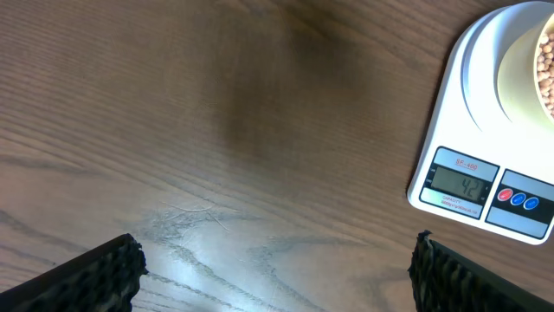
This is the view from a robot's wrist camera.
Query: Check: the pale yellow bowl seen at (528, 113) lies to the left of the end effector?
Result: no
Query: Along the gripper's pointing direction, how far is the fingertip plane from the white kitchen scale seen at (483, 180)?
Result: around 6.2 inches
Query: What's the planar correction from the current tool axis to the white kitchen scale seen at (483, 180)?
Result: right by 7.7 inches, down by 2.6 inches
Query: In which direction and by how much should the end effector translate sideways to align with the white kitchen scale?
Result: right by 7.7 inches
